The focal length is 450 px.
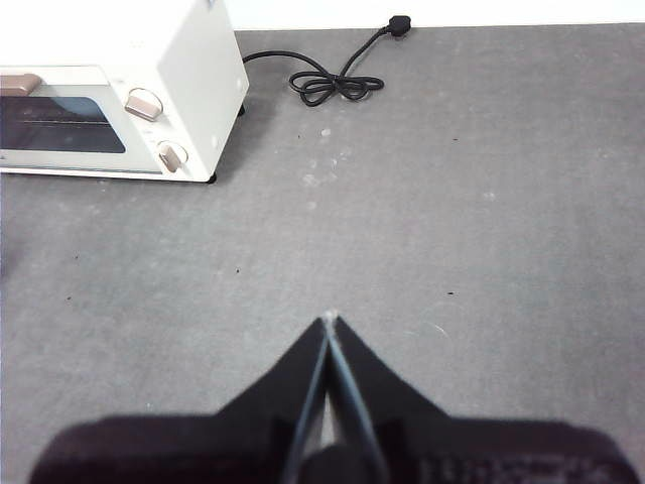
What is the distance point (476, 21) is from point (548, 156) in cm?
32.6

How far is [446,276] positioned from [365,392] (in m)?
0.44

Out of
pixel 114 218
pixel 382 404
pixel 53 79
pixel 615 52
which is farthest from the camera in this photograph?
pixel 615 52

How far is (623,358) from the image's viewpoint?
1.436 feet

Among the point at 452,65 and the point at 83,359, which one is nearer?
the point at 83,359

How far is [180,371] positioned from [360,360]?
16.71 inches

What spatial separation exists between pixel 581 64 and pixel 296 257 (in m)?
0.53

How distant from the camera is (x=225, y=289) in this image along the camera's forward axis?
0.53 meters

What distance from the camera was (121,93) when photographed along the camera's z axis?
1.606ft

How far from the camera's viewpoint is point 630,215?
0.53m

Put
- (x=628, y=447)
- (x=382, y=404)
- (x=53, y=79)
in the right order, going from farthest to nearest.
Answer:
(x=53, y=79) → (x=628, y=447) → (x=382, y=404)

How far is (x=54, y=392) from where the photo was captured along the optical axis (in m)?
0.48

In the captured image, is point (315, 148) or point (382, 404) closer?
point (382, 404)

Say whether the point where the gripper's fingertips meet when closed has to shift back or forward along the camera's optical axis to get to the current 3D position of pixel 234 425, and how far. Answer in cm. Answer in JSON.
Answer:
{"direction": "back", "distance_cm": 7.8}

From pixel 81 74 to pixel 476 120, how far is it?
0.50m

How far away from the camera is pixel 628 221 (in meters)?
0.53

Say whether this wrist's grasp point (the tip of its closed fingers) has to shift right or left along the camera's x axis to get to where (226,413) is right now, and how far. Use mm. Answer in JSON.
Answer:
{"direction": "left", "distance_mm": 18}

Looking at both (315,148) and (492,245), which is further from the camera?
(315,148)

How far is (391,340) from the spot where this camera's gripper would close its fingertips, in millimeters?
352

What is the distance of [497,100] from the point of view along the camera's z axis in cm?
66.7

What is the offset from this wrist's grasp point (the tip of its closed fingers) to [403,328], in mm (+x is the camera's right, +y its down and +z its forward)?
(77, 67, 344)

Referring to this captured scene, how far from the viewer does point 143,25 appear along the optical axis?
487mm

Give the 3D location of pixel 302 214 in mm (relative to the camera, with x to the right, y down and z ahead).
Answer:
(-36, -34, 583)

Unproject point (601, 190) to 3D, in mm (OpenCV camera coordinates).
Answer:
(329, -61, 555)

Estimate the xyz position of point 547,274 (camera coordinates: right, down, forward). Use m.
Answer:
(0.236, 0.037, 0.497)

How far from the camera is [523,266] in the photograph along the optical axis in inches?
19.91

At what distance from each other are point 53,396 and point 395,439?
20.73 inches
